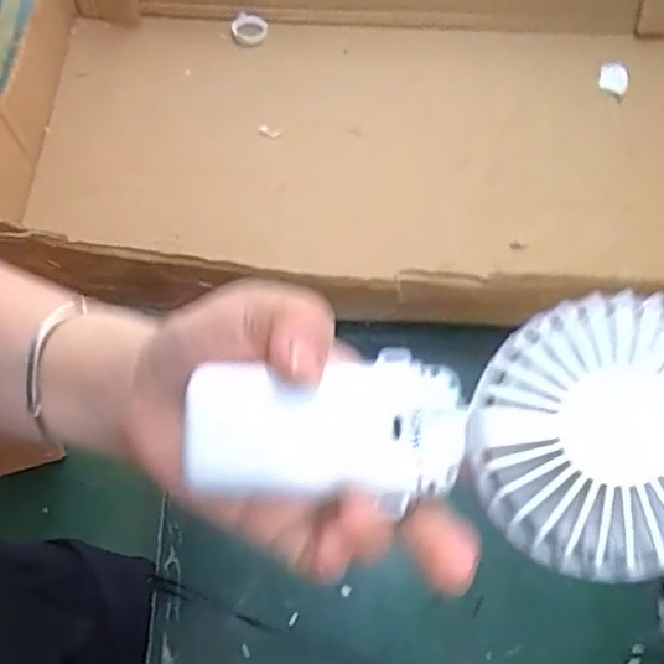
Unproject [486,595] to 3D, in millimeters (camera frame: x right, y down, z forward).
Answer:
(84, 145, 373)

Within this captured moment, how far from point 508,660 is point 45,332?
0.934 feet

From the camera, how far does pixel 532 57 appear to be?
59.0 cm

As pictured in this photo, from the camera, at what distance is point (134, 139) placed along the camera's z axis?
0.538 m

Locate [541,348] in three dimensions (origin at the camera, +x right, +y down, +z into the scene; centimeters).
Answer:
(6.7, 0.7, 22.9)

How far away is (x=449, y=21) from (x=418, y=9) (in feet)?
0.089

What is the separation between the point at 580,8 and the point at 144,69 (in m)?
0.344

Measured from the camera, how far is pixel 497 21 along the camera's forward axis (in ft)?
1.989

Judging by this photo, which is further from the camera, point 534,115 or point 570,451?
point 534,115

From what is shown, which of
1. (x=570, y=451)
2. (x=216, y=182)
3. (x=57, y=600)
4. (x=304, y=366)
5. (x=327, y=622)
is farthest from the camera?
(x=216, y=182)

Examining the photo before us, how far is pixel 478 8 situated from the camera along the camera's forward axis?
597 mm

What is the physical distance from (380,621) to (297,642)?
4.6 centimetres

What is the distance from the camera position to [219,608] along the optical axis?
1.171ft

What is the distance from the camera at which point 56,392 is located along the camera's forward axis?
0.971 feet

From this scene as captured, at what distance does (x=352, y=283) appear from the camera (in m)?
0.419

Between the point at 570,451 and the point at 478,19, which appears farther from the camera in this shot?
the point at 478,19

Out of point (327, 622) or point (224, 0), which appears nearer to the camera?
point (327, 622)

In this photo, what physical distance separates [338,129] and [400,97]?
54 mm

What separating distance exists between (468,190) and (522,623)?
1.014ft

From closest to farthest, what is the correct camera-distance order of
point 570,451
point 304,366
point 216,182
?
point 570,451
point 304,366
point 216,182

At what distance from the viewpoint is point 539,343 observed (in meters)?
0.229

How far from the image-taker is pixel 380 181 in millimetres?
531

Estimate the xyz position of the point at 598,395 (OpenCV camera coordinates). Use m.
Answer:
(0.079, 0.020, 0.212)
